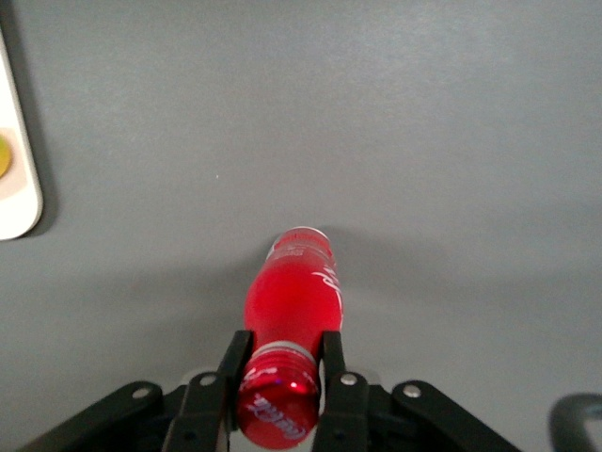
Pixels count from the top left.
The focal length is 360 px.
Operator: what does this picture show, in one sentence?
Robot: a robot gripper's black fingers are closed around a red bottle above a grey surface, with the corner of a white object at the left.
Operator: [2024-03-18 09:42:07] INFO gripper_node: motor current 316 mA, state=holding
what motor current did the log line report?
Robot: 316 mA
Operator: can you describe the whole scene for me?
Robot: a black two-fingered gripper is holding a shiny red bottle with white lettering over a plain grey surface. at the left edge, part of a white object with a rounded corner is in view, with something yellowish-green on it. a dark curved thing pokes in at the bottom right corner.
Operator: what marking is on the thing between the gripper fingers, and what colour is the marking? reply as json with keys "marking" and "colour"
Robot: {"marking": "curly script lettering", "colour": "white"}
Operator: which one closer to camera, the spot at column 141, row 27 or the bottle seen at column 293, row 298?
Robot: the bottle seen at column 293, row 298
